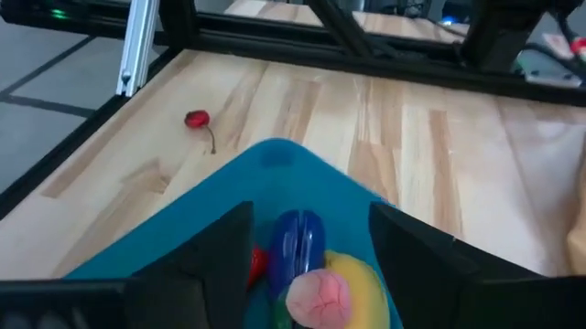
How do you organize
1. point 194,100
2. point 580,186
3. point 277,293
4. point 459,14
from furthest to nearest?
point 459,14, point 194,100, point 580,186, point 277,293

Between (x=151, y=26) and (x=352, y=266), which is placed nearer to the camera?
(x=352, y=266)

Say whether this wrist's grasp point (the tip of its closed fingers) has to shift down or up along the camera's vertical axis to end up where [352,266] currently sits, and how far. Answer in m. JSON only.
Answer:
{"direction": "down", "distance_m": 0.035}

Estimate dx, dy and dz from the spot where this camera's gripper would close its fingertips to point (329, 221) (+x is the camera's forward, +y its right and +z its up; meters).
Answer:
(0.065, 0.011, -0.016)

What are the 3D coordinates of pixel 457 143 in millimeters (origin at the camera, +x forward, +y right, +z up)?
(269, 151, 18)

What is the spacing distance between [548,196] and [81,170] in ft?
1.221

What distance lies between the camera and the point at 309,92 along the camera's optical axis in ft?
1.044

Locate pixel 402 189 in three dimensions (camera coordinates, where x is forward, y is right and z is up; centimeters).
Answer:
(23.3, 8.7, -2.1)

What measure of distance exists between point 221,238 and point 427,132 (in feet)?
0.838

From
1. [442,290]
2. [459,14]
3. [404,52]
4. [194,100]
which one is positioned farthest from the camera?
[459,14]

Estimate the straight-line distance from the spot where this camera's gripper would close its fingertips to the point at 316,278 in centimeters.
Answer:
4.2

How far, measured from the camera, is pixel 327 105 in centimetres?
30.4

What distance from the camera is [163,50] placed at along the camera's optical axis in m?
0.369

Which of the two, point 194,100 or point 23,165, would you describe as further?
point 194,100

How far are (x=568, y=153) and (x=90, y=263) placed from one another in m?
0.362

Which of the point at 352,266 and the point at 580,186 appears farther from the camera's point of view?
the point at 580,186

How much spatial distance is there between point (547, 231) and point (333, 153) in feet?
0.535

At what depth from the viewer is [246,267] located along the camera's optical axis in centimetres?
9.0

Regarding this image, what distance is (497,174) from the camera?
245 millimetres

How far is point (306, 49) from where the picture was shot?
0.347 meters

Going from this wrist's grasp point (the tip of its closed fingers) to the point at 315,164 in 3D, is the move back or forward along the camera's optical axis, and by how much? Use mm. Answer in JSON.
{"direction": "forward", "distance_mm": 57}

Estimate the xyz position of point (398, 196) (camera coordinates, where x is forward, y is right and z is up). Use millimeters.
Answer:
(229, 83, -25)

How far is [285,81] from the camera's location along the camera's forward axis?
331 millimetres

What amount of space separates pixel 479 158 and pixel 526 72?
13.1cm

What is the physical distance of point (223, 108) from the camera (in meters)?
0.297

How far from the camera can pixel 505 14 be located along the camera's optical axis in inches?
10.87

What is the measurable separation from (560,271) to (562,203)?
6.4 centimetres
